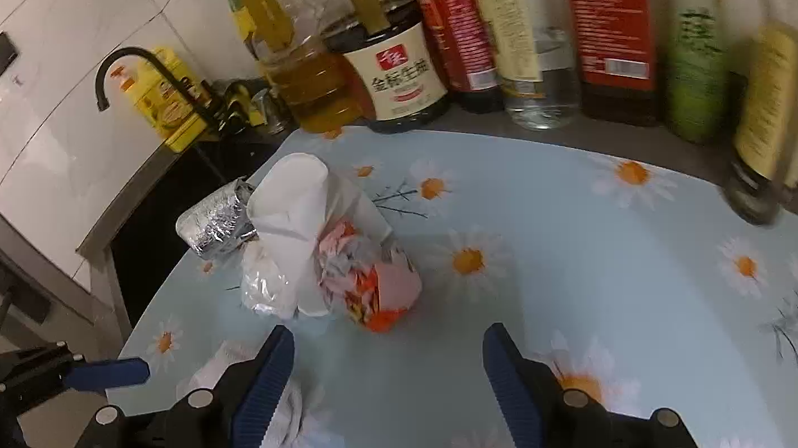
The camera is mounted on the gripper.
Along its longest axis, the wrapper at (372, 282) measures 2.3 in.
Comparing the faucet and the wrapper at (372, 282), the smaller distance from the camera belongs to the wrapper.
